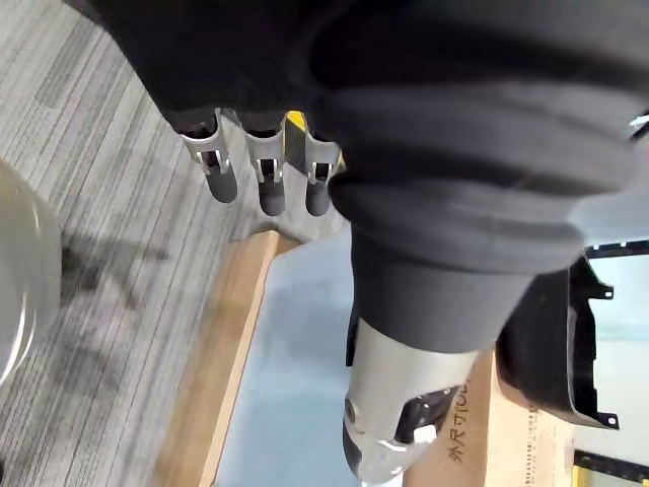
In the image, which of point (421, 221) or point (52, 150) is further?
point (52, 150)

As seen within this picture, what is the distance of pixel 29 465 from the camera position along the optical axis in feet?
1.435

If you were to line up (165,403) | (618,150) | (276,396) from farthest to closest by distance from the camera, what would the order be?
(165,403), (276,396), (618,150)

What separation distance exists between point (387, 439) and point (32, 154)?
2.130 ft

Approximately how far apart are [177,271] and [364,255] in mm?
604

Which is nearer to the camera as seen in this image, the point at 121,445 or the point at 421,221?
the point at 421,221

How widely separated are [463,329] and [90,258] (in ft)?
2.012

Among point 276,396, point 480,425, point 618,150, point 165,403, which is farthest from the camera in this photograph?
point 165,403

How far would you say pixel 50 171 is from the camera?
486 millimetres

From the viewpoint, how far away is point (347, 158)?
0.071 meters

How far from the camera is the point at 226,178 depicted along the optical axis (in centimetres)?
16.9

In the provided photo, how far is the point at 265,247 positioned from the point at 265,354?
205 mm

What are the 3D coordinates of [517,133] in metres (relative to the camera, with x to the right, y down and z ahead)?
(0.032, -0.021, 0.053)

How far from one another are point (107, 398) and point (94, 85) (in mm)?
539

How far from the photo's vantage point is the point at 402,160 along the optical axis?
0.199ft

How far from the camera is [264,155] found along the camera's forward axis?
0.533 ft

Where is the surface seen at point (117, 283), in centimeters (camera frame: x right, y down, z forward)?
(-37.2, 5.3, 53.0)

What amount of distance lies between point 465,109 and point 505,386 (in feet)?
0.843

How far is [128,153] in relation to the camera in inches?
22.08

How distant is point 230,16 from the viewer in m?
0.062

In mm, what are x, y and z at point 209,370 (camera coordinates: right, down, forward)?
(-229, 219, 570)

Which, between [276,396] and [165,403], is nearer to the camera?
[276,396]

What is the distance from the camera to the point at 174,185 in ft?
1.997
